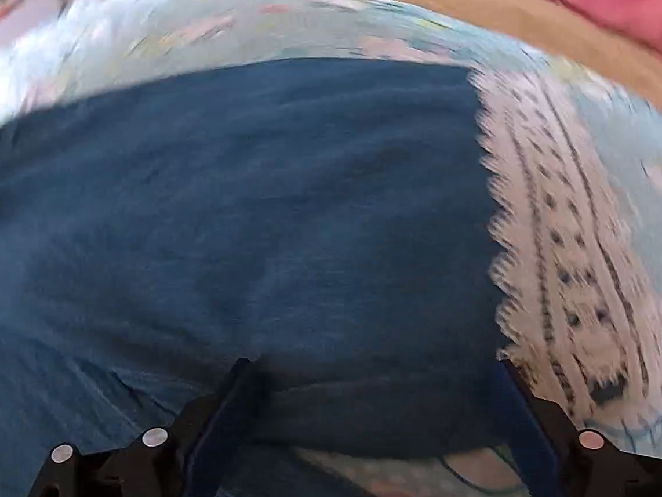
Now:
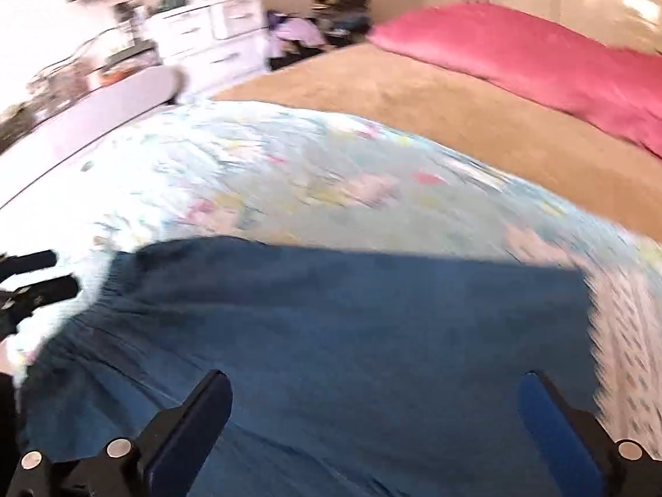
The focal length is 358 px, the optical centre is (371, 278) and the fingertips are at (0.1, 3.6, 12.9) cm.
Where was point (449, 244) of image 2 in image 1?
[281, 55]
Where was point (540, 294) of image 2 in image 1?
[397, 92]
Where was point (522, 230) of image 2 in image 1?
[384, 39]
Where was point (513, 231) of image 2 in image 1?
[372, 40]
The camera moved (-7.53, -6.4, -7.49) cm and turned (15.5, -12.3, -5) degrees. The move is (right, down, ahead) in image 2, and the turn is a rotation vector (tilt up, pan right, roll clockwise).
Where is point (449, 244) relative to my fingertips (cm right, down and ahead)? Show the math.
Same point in image 1: (281, 55)
Lens distortion: too large to triangulate
Estimated depth ≈ 32.5 cm
Right of the camera ≈ 7.2 cm
Down from the camera ≈ -3.2 cm
Offset = (right, down, depth) - fingertips = (7.2, -3.2, 32.5) - (0.1, 3.6, 12.9) = (7.1, -6.8, 19.6) cm
Between the fingers? no
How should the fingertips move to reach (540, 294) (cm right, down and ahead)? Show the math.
Same point in image 1: (397, 92)
Lens distortion: too large to triangulate
Estimated depth ≈ 27.0 cm
Right of the camera ≈ 13.8 cm
Down from the camera ≈ 1.3 cm
Offset = (right, down, depth) - fingertips = (13.8, 1.3, 27.0) - (0.1, 3.6, 12.9) = (13.7, -2.3, 14.1) cm
Between the fingers? no
